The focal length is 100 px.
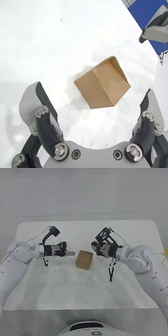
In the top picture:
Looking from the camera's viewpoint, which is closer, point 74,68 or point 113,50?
point 74,68

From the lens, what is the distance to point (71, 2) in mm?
307

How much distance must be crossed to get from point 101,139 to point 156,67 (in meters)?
0.52

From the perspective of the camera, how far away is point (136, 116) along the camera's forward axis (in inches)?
12.69

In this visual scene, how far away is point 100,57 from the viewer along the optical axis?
307mm

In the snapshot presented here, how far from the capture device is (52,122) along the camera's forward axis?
0.266 feet

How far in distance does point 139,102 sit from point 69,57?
30.1cm

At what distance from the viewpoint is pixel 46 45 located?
0.758 ft

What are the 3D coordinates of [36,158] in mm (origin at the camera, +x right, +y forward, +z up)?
(-38, 77, -58)

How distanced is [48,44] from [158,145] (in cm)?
25.8

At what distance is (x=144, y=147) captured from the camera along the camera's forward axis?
0.187ft

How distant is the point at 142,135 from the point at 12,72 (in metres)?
0.22

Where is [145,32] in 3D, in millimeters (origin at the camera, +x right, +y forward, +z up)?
(96, 142, 81)

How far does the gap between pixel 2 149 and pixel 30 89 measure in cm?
13.7

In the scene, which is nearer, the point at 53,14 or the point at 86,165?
the point at 86,165

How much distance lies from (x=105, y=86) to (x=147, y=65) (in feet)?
1.36

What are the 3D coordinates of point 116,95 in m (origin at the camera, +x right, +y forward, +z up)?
(0.064, 0.189, -0.022)

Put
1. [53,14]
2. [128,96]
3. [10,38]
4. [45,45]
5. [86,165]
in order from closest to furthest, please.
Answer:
[86,165] < [10,38] < [45,45] < [53,14] < [128,96]

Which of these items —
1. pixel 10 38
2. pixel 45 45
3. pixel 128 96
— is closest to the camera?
pixel 10 38

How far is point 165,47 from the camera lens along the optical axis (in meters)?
0.94

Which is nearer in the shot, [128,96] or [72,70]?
[72,70]

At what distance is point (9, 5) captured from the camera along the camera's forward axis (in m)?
0.21

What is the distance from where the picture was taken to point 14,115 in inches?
6.73
